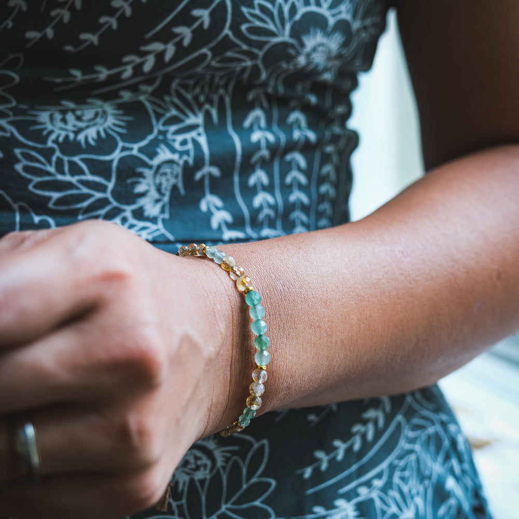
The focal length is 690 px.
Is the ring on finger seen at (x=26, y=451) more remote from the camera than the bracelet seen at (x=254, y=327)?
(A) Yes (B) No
B
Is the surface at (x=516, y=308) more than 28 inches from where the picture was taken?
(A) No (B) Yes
A
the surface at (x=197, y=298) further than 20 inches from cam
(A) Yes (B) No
B
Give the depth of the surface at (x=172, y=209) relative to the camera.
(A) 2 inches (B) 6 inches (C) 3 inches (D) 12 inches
D
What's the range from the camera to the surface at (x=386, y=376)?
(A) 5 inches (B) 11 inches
B
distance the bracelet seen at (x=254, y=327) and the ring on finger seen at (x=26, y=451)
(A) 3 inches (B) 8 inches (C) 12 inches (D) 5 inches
A
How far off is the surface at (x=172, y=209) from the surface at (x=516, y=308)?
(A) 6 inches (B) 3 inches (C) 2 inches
A
